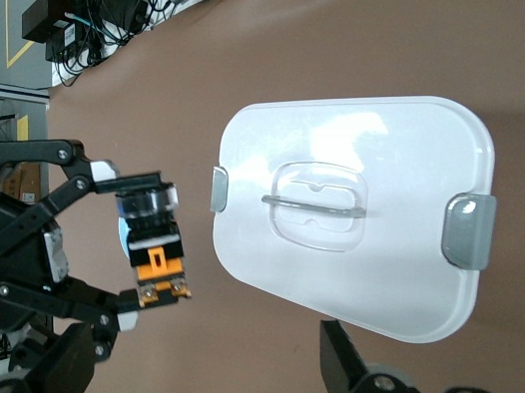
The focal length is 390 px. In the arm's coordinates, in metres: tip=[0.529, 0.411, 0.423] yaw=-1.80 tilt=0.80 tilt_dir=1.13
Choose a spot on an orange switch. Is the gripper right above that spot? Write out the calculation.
Orange switch: pixel (159, 266)
Spot straight below the gripper: (426, 257)
Error right in the picture ≈ -0.041 m
Error up in the picture ≈ 0.021 m, ignoring height (the point only appears below the landing spot because of the viewpoint)
Picture right, in the arm's axes = (cos(yaw), sin(yaw)) = (cos(-1.80), sin(-1.80)) = (-0.227, -0.974)
Picture up, in the arm's axes = (-sin(yaw), cos(yaw)) = (0.974, -0.227)
Move = error right · picture right + error up · picture up = -0.041 · (-0.227, -0.974) + 0.021 · (0.974, -0.227) = (0.030, 0.035) m
Target = tip + move = (0.529, 0.411) + (0.030, 0.035) = (0.559, 0.446) m
Length of the move = √(0.030² + 0.035²) = 0.046 m
Lined up (within 0.02 m)? 0.046 ≥ 0.02, so no
